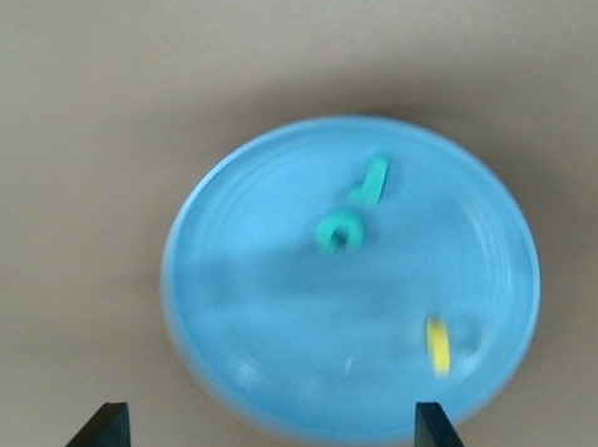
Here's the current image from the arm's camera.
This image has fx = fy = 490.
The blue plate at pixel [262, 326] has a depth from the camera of 11.4 inches.
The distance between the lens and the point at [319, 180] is 10.0 inches.
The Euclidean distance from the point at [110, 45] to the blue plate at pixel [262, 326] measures 6.8 inches.
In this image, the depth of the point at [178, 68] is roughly 9.7 inches.
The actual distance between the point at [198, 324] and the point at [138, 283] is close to 1.9 inches.
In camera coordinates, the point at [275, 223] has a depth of 10.4 inches.
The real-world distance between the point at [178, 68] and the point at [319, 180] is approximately 3.6 inches.
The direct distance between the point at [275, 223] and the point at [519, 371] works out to 6.9 inches.
